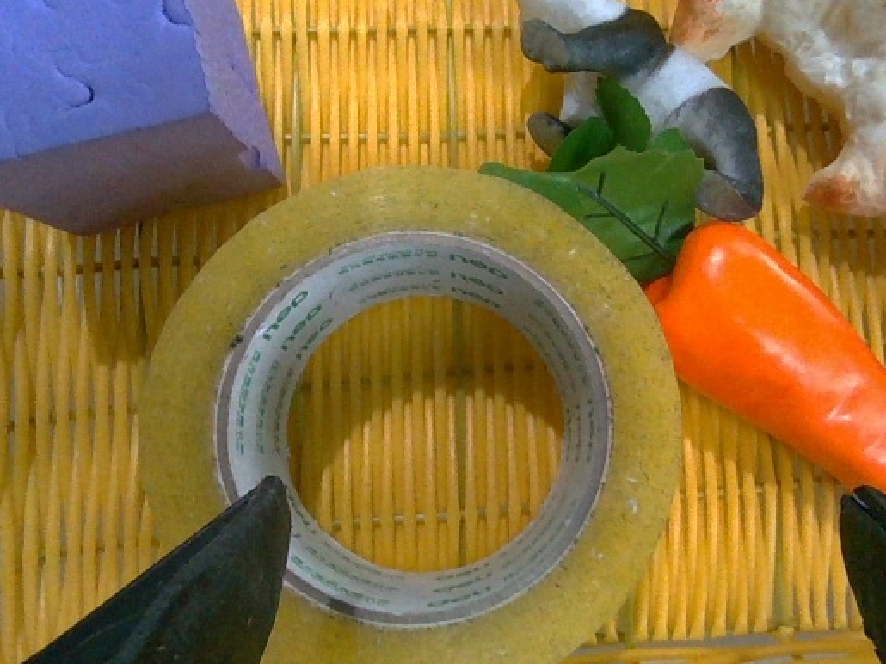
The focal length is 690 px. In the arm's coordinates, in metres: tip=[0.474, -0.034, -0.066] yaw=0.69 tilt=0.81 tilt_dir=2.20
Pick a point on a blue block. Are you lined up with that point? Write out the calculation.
Blue block: pixel (104, 107)
Going straight down, the gripper lands at: (502, 530)
Gap right in the image ≈ -0.086 m
Gap up in the image ≈ 0.076 m
Image right, in the arm's axes = (cos(yaw), sin(yaw)) = (cos(0.69), sin(0.69)) = (0.771, 0.637)
Image up, in the arm's axes = (-sin(yaw), cos(yaw)) = (-0.637, 0.771)
Move = gap right × image right + gap up × image up = -0.086 × (0.771, 0.637) + 0.076 × (-0.637, 0.771) = (-0.115, 0.004) m
Goal = tip + move = (0.474, -0.034) + (-0.115, 0.004) = (0.359, -0.030) m
Distance to move = √((-0.115)² + 0.004²) = 0.115 m
Lined up (within 0.02 m)? 0.115 ≥ 0.02, so no
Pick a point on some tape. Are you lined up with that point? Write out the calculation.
Tape: pixel (370, 635)
Going straight down, the gripper lands at: (502, 530)
Gap right in the image ≈ -0.029 m
Gap up in the image ≈ -0.023 m
Image right, in the arm's axes = (cos(yaw), sin(yaw)) = (cos(0.69), sin(0.69)) = (0.771, 0.637)
Image up, in the arm's axes = (-sin(yaw), cos(yaw)) = (-0.637, 0.771)
Move = gap right × image right + gap up × image up = -0.029 × (0.771, 0.637) + (-0.023) × (-0.637, 0.771) = (-0.008, -0.036) m
Goal = tip + move = (0.474, -0.034) + (-0.008, -0.036) = (0.466, -0.070) m
Distance to move = √((-0.008)² + (-0.036)²) = 0.037 m
Lined up (within 0.02 m)? 0.037 ≥ 0.02, so no
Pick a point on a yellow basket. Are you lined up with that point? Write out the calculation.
Yellow basket: pixel (733, 657)
Going straight down, the gripper lands at: (502, 530)
Gap right in the image ≈ 0.061 m
Gap up in the image ≈ -0.031 m
Image right, in the arm's axes = (cos(yaw), sin(yaw)) = (cos(0.69), sin(0.69)) = (0.771, 0.637)
Image up, in the arm's axes = (-sin(yaw), cos(yaw)) = (-0.637, 0.771)
Move = gap right × image right + gap up × image up = 0.061 × (0.771, 0.637) + (-0.031) × (-0.637, 0.771) = (0.067, 0.015) m
Goal = tip + move = (0.474, -0.034) + (0.067, 0.015) = (0.541, -0.019) m
Distance to move = √(0.067² + 0.015²) = 0.069 m
Lined up (within 0.02 m)? 0.069 ≥ 0.02, so no
